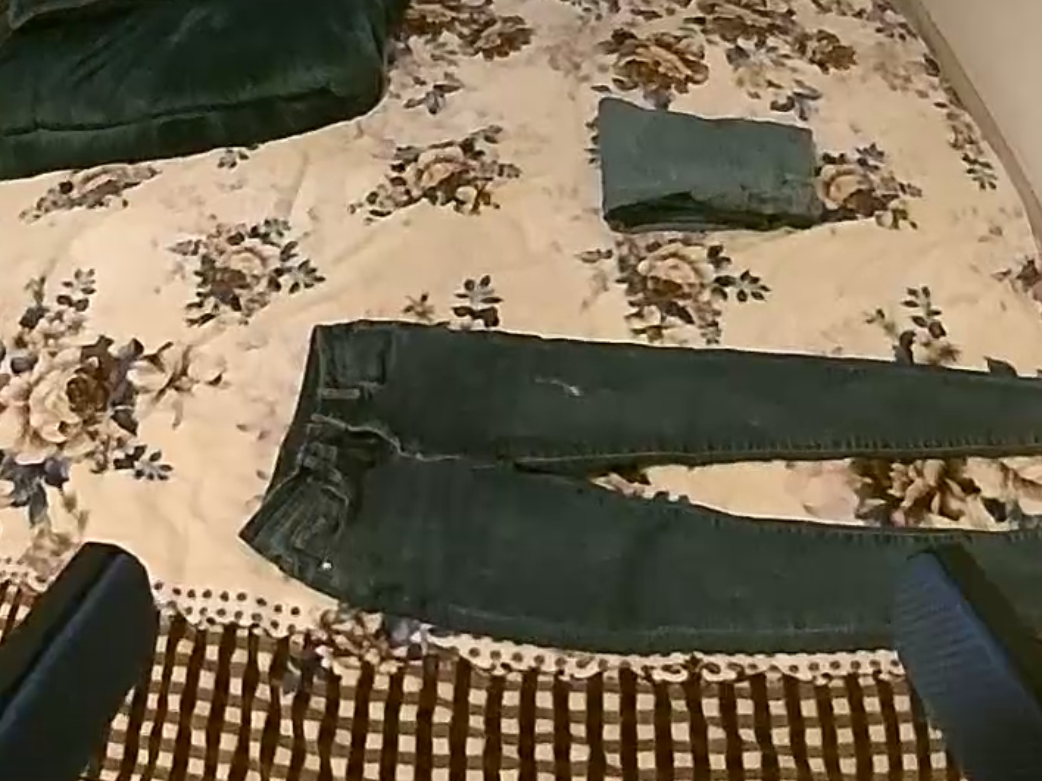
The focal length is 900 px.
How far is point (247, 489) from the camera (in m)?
0.862
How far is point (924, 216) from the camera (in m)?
1.091
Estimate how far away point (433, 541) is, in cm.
81.4
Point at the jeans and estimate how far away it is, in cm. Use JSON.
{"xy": [436, 462], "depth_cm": 87.7}
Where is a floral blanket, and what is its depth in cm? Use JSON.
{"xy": [75, 355], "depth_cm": 99.6}
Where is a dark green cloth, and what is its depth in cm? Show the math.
Pixel: (673, 169)
Edge pixels: (600, 163), (816, 159)
Span in pixels = √((816 - 600)² + (163 - 159)²) = 216 px
Actual span ≈ 28.3 cm
Depth = focal length × actual span / span in pixels = 900 × 28.3 / 216 = 117.9 cm
